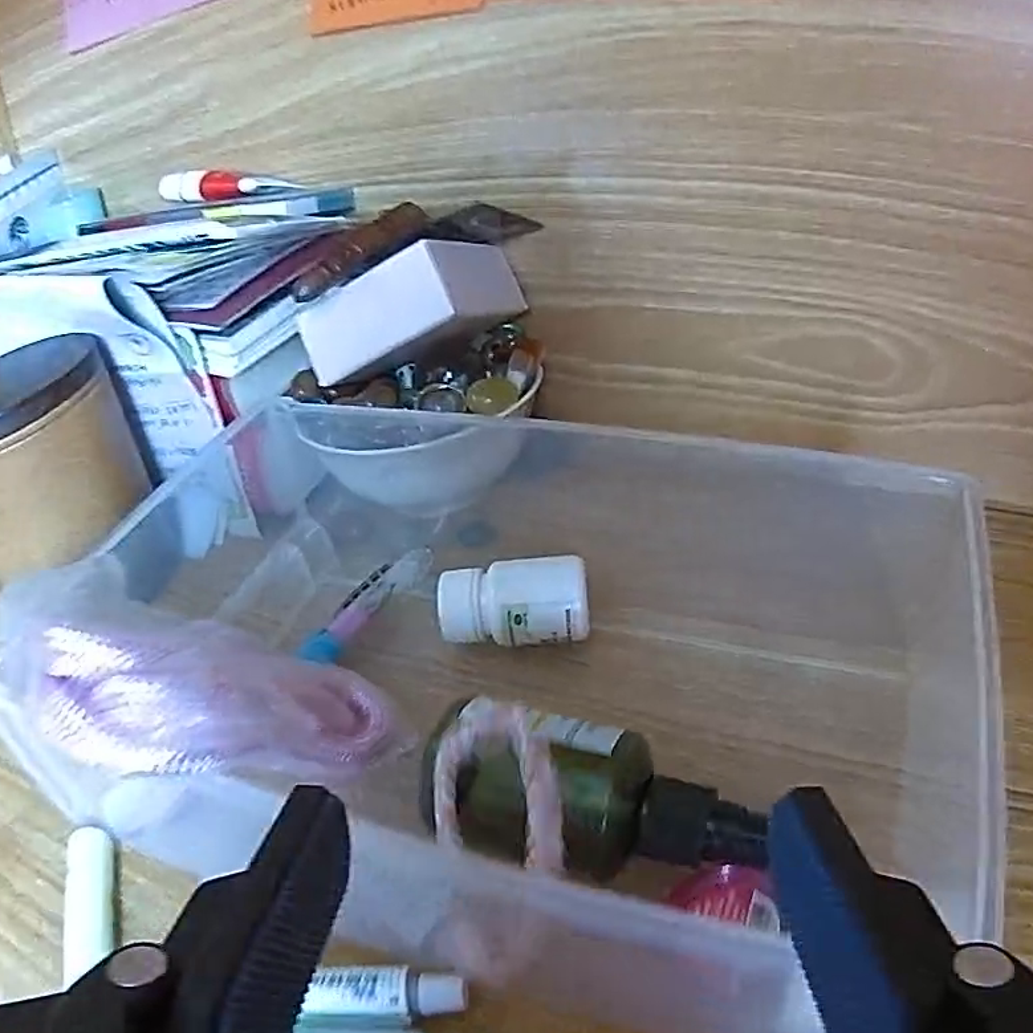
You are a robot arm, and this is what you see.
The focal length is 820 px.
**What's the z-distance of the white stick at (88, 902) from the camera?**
8.6 inches

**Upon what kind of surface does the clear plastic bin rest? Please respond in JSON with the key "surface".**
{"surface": "wood-grained tabletop"}

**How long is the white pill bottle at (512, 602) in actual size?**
2.0 inches

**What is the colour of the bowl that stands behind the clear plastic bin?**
The bowl is white.

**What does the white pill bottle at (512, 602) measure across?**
1.1 inches

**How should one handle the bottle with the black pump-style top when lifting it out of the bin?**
One should grip it firmly around its body and avoid pressing on the top, so that none of its contents are dispensed.

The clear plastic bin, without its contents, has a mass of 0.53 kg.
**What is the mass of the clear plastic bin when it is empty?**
0.53 kg

